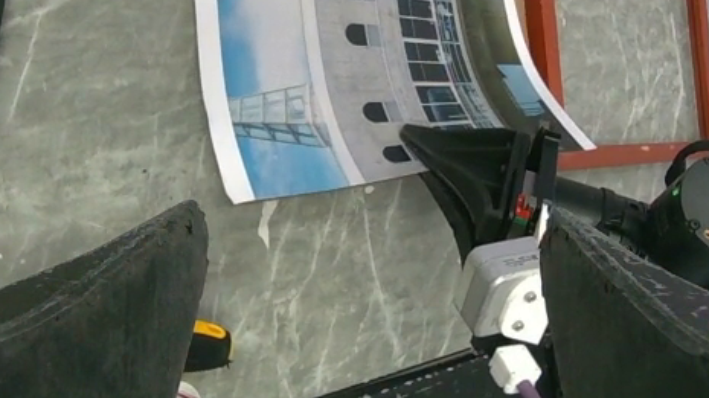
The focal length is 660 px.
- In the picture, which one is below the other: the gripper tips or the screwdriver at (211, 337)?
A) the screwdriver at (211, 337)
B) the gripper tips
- A) the screwdriver at (211, 337)
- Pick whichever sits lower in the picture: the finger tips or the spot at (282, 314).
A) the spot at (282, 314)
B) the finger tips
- A) the spot at (282, 314)
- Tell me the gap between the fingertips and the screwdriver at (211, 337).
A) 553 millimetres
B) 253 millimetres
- B) 253 millimetres
